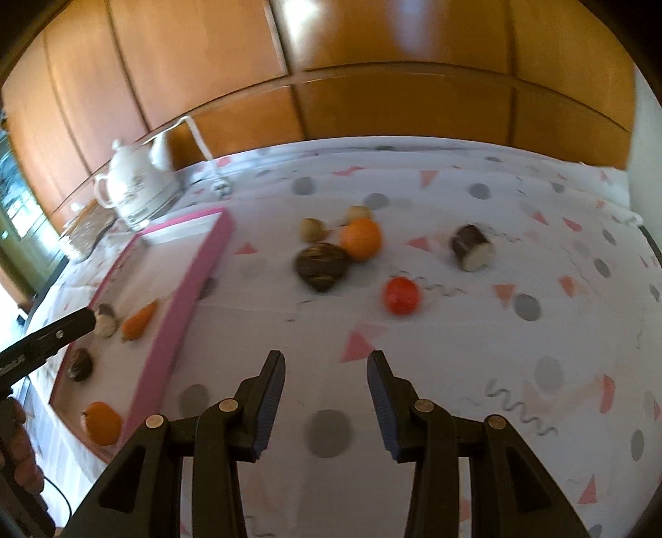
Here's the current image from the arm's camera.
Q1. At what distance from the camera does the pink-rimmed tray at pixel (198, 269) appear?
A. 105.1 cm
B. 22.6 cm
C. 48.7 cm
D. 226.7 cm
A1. B

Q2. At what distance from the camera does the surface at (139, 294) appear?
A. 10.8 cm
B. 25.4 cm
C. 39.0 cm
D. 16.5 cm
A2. B

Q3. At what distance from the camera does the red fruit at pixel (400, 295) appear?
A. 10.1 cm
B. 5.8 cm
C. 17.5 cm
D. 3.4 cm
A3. C

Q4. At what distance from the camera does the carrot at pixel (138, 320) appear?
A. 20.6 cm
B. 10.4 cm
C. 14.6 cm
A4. A

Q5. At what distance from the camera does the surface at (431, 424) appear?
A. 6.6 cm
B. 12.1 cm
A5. A

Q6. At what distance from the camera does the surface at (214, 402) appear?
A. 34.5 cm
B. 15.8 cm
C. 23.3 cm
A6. B

